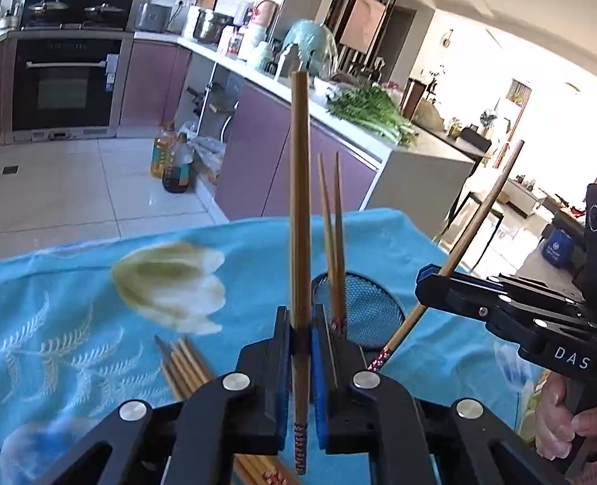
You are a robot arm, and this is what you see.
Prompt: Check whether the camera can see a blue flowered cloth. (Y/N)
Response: Y

